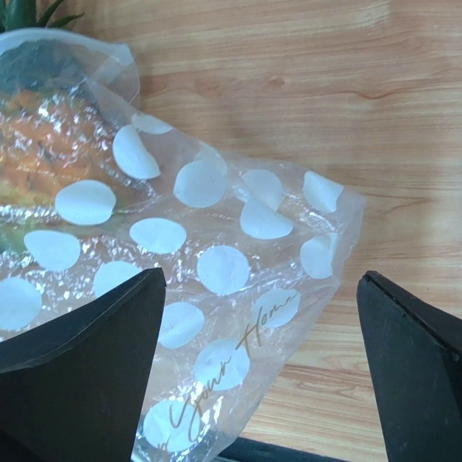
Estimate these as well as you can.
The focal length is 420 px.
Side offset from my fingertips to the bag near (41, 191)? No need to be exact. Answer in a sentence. For the fingers to line up with the bag near (41, 191), the hand should shift 5in left.
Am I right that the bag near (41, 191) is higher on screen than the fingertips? Yes.
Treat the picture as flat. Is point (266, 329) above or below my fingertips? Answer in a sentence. In the picture, point (266, 329) is below the fingertips.
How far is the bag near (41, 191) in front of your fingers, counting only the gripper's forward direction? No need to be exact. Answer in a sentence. Projected onto the approach axis, the distance from the fingertips to the bag near (41, 191) comes to 3in.
